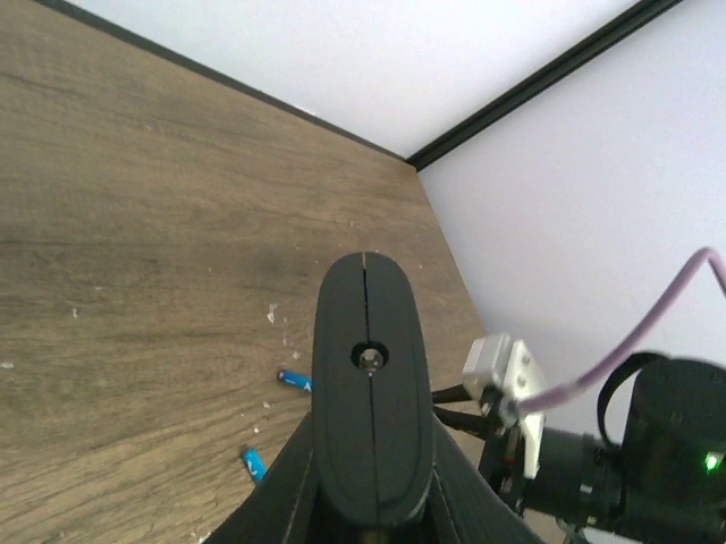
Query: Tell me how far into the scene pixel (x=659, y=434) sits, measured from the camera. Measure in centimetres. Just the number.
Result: 22.5
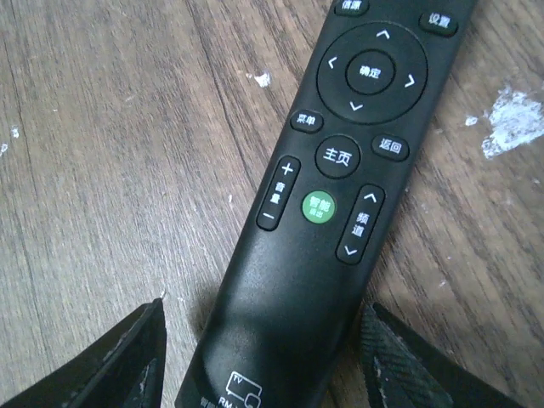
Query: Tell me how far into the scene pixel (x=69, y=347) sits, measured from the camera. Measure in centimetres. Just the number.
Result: 12.2
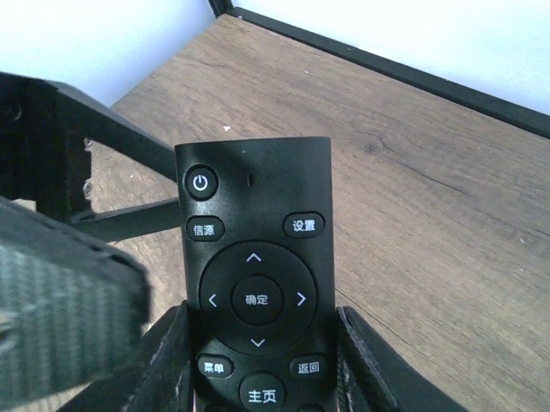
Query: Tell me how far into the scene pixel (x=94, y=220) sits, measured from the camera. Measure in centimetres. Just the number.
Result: 12.6
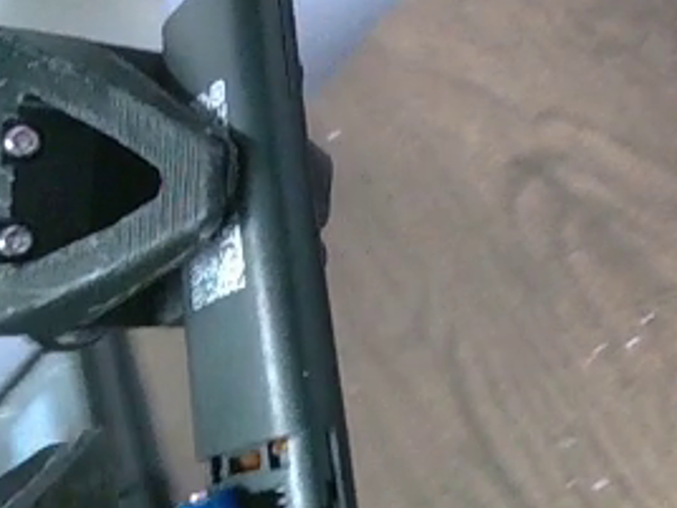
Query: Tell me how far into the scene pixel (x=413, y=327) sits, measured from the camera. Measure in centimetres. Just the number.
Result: 52.9
